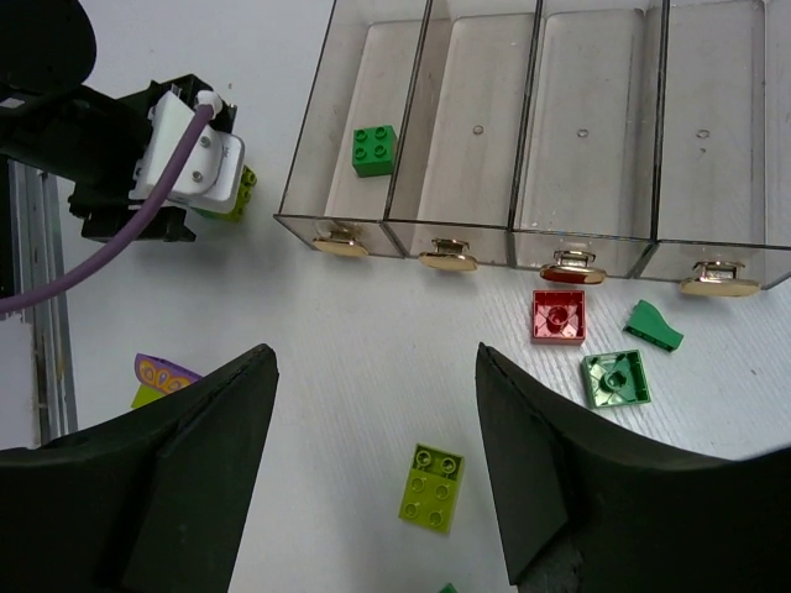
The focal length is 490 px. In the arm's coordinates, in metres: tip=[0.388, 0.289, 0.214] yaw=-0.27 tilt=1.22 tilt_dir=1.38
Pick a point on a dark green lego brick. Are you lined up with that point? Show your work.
Dark green lego brick: pixel (613, 377)
Spot straight below the gripper: (451, 417)
Offset right in the picture: about 0.104 m
Offset up in the picture: about 0.022 m
Picture right, in the arm's axes = (cos(yaw), sin(yaw)) = (cos(-0.27), sin(-0.27)) = (0.964, -0.267)
Picture up, in the arm's axes = (-sin(yaw), cos(yaw)) = (0.267, 0.964)
Move = offset right * picture right + offset up * picture up = 0.104 * (0.964, -0.267) + 0.022 * (0.267, 0.964) = (0.106, -0.007) m
Goal = tip + move = (0.388, 0.289) + (0.106, -0.007) = (0.494, 0.282) m
Distance to move = sqrt(0.106^2 + (-0.007)^2) = 0.106 m
Lined up (within 0.02 m)? 0.106 >= 0.02, so no
